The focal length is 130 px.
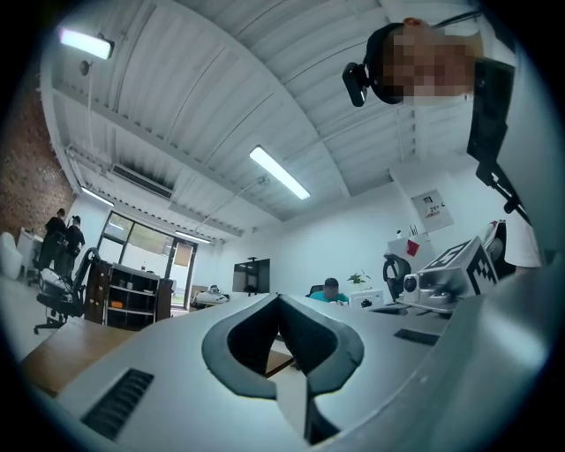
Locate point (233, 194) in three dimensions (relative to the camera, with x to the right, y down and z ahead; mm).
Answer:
(-957, -559, 2465)

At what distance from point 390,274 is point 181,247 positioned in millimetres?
6086

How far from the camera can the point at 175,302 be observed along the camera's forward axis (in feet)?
11.520

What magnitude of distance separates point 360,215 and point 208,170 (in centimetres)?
287.0

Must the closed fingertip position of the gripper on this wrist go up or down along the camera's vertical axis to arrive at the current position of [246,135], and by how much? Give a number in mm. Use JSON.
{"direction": "up", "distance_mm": 1284}

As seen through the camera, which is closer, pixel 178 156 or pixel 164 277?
pixel 178 156

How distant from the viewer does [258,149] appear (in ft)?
4.665

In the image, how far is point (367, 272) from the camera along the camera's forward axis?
6.092 feet

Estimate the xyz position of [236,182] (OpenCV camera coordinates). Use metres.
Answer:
(-0.902, -0.796, 2.434)

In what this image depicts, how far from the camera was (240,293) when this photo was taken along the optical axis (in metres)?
3.316

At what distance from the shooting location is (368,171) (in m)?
2.136

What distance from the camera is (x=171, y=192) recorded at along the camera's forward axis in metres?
2.268

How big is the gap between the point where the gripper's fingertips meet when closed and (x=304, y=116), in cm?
172.9

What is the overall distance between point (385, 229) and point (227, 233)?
4.136 m

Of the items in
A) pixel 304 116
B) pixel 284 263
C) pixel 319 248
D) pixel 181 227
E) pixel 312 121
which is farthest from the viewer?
pixel 181 227

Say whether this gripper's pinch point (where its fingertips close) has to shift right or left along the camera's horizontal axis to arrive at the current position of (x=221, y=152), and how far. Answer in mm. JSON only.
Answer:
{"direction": "left", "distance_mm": 977}

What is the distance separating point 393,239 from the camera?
178.8 centimetres

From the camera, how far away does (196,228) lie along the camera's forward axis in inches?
153.48

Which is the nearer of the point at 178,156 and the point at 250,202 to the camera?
the point at 178,156

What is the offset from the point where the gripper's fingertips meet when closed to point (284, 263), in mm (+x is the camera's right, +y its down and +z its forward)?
(34, 838, 2761)

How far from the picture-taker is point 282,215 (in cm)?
340.8

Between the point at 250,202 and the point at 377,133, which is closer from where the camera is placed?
the point at 377,133

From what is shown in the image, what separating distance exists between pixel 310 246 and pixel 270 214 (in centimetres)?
118.2

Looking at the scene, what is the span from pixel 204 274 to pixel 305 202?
176.19 inches

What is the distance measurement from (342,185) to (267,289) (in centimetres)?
246.5

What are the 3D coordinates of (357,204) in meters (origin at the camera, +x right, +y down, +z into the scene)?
(1.473, -0.373, 2.395)

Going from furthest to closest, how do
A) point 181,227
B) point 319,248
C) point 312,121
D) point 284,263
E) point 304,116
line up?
point 181,227
point 284,263
point 319,248
point 312,121
point 304,116
